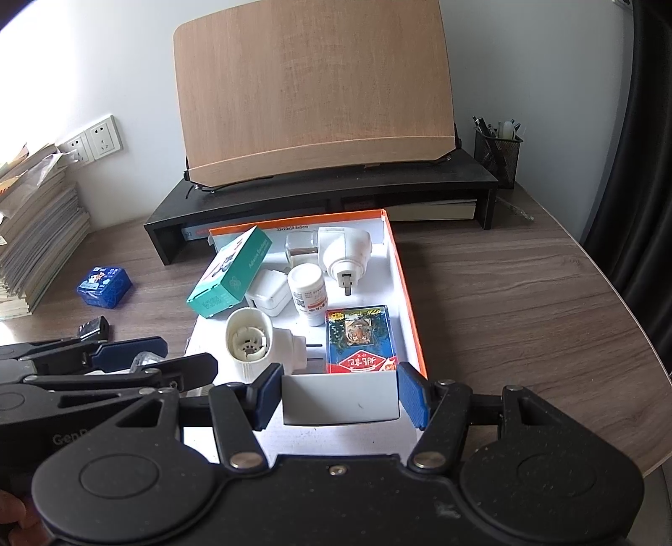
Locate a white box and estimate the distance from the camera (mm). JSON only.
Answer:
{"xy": [340, 397], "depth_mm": 124}

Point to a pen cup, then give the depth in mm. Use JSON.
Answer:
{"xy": [498, 151], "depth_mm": 448}

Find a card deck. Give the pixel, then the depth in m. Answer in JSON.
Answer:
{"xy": [359, 338], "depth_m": 0.267}

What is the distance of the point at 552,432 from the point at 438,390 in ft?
0.138

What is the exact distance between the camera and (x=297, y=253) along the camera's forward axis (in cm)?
34.2

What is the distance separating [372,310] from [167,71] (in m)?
0.547

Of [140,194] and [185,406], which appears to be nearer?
[185,406]

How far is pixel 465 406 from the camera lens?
7.7cm

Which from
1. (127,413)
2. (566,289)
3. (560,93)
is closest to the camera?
(127,413)

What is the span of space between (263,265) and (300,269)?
0.104m

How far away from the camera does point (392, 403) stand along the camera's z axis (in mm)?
122

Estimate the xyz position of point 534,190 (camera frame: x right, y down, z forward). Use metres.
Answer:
(0.443, -0.233, 0.577)

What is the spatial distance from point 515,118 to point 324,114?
393 millimetres

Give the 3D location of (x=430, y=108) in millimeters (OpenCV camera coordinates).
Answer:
(128, -254, 361)

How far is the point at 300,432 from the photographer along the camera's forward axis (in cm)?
22.8

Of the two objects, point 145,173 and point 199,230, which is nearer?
point 199,230

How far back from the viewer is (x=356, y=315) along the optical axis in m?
0.287

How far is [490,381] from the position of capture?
0.791ft

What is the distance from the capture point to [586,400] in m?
0.205

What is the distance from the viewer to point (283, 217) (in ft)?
1.267
